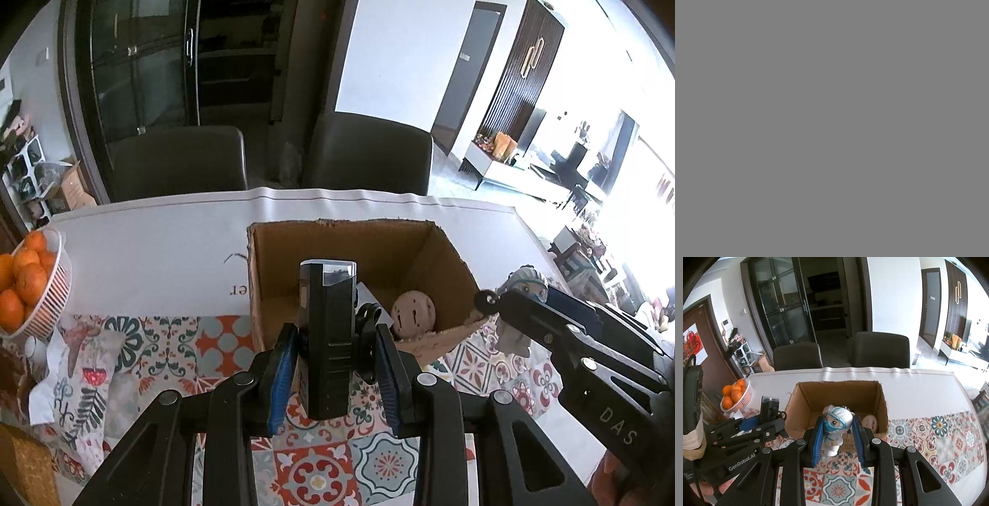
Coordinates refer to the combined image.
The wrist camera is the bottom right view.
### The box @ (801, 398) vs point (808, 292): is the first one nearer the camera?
yep

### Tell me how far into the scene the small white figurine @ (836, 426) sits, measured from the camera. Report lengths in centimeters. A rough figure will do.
about 11 cm

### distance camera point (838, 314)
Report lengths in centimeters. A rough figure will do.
about 269 cm

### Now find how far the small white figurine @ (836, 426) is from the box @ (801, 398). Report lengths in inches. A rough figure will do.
about 11 in

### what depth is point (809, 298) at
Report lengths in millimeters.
about 2444 mm

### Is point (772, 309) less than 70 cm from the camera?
nope

